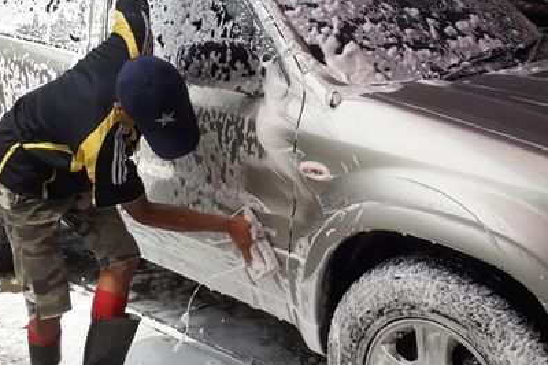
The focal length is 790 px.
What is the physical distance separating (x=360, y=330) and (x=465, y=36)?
124 centimetres

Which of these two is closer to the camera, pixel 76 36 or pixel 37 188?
pixel 37 188

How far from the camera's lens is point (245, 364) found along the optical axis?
319cm

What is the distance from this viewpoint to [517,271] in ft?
6.35

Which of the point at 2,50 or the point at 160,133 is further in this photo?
the point at 2,50

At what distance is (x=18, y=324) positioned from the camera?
3597 mm

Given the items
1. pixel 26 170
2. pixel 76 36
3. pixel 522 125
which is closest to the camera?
pixel 522 125

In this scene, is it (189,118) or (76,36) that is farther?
(76,36)

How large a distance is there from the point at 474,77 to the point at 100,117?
125cm

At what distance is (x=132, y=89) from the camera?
2.29 meters

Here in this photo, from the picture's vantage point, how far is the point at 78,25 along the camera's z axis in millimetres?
3279

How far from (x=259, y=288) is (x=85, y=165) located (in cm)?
73

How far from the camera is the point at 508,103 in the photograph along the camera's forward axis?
237 cm

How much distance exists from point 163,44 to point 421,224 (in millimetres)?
1325

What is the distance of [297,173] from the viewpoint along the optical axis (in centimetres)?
248

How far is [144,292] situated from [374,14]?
1.85 m

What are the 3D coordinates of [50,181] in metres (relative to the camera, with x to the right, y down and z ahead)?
(-0.72, 0.00, 2.61)

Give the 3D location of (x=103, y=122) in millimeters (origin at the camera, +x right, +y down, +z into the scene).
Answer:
(-517, -182, 2444)

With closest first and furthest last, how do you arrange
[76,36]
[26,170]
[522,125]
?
1. [522,125]
2. [26,170]
3. [76,36]

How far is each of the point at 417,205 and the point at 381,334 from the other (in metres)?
0.42

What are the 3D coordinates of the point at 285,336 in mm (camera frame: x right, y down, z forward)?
(52, 655, 3424)

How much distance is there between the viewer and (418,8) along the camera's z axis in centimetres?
290

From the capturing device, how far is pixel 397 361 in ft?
7.46
